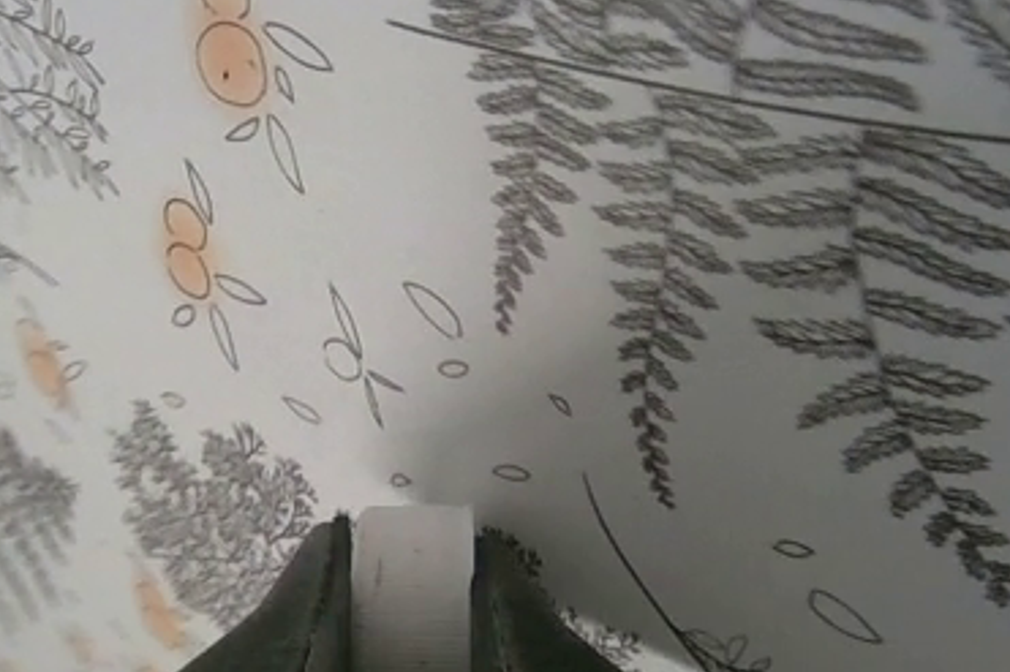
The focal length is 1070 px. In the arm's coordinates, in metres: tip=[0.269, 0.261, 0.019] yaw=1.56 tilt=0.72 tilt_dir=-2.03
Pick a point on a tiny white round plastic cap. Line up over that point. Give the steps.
Tiny white round plastic cap: at (415, 597)
Where the gripper would land: (445, 529)
Error right in the image ≈ 0.010 m (measured parallel to the ground, though from here the point appears left of the landing spot)
Error up in the image ≈ 0.007 m (measured parallel to the ground, though from here the point appears below the landing spot)
Image right, in the arm's axes = (cos(yaw), sin(yaw)) = (cos(1.56), sin(1.56)) = (0.011, 1.000)
Image up, in the arm's axes = (-sin(yaw), cos(yaw)) = (-1.000, 0.011)
Move = error right × image right + error up × image up = 0.010 × (0.011, 1.000) + 0.007 × (-1.000, 0.011) = (-0.007, 0.010) m
New position = tip + move = (0.269, 0.261) + (-0.007, 0.010) = (0.262, 0.271) m
Distance to move = √((-0.007)² + 0.010²) = 0.012 m
Lined up before moving (within 0.02 m)? 0.012 < 0.02, so yes
